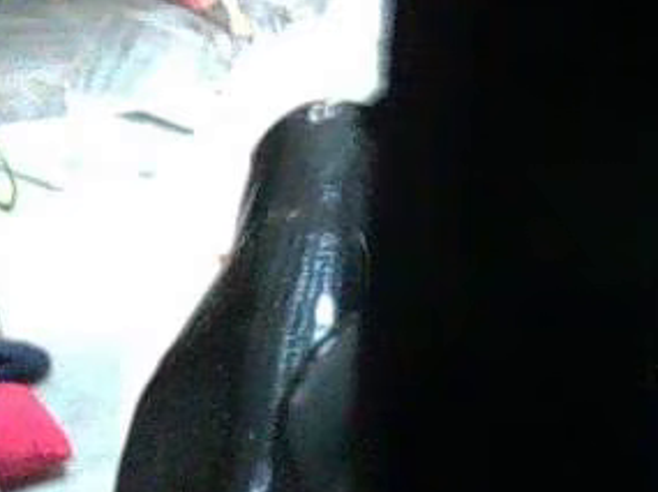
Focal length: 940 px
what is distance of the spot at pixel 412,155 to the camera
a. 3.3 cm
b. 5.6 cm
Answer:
b.
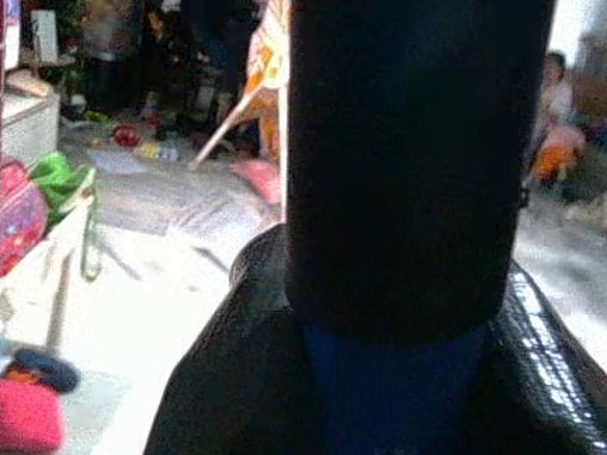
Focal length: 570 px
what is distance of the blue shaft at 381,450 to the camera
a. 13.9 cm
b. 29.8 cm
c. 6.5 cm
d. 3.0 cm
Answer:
c.
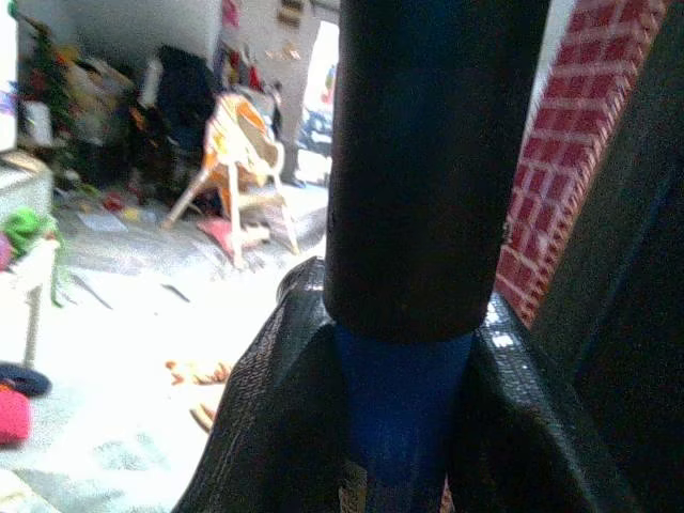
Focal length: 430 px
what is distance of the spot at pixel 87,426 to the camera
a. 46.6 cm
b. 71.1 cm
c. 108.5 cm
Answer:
c.
